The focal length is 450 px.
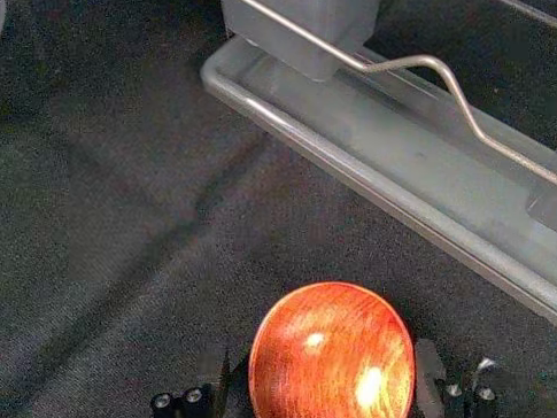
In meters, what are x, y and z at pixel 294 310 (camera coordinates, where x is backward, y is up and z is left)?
(-0.175, -0.039, -0.006)

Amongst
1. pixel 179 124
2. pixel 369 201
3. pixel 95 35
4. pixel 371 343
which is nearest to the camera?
pixel 371 343

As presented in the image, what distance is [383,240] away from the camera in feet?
0.696

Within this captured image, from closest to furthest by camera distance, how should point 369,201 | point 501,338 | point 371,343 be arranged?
point 371,343, point 501,338, point 369,201

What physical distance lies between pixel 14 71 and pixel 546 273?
0.296 m

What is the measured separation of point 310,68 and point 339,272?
92mm

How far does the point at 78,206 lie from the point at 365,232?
142 millimetres

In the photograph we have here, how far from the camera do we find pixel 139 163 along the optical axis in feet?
0.767

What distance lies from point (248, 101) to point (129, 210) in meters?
0.080

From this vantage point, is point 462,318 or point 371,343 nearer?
point 371,343

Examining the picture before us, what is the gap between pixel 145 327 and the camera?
0.203 metres

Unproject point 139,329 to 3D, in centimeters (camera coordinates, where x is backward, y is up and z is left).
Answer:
(-20.3, -5.3, 6.1)

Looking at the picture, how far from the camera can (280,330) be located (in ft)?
0.577

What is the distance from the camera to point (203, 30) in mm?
267

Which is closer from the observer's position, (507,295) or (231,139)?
(507,295)

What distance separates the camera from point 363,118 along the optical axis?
23.2 cm

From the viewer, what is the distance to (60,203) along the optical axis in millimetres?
228

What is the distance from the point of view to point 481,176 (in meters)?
0.216

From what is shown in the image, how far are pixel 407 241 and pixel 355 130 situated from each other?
6.2 centimetres

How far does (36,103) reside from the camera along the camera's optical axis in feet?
0.821

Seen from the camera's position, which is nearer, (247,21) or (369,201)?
(247,21)

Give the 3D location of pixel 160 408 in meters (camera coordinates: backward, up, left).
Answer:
(-0.132, -0.057, 0.034)
